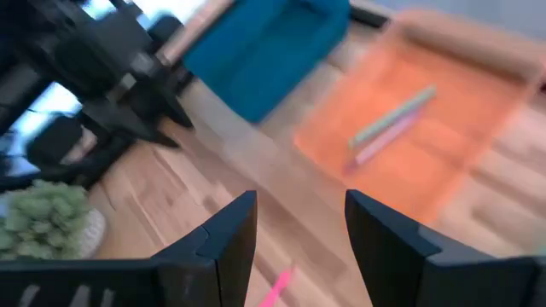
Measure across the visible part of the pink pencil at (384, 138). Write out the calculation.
Actual size ~ 12.9 cm
Edge pixels: (345, 170), (417, 112)
Size in the image = sqrt((417 - 345)**2 + (170 - 112)**2) = 92 px
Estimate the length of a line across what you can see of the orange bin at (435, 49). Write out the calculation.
Actual size ~ 22.3 cm
Edge pixels: (366, 55), (484, 149)
Size in the image = sqrt((484 - 366)**2 + (149 - 55)**2) = 151 px
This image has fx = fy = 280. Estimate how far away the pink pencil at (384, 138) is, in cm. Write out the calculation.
Depth = focal length * actual size / size in the image = 280 * 12.9 / 92 = 39.3 cm
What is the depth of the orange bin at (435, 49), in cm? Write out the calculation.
Depth = focal length * actual size / size in the image = 280 * 22.3 / 151 = 41.4 cm
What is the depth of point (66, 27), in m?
0.230
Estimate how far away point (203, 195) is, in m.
0.454
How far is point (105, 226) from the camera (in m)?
0.486
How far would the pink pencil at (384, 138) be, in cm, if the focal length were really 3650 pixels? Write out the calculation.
Depth = focal length * actual size / size in the image = 3650 * 12.9 / 92 = 511.8 cm
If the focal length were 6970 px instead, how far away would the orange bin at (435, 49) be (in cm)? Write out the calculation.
Depth = focal length * actual size / size in the image = 6970 * 22.3 / 151 = 1029.3 cm
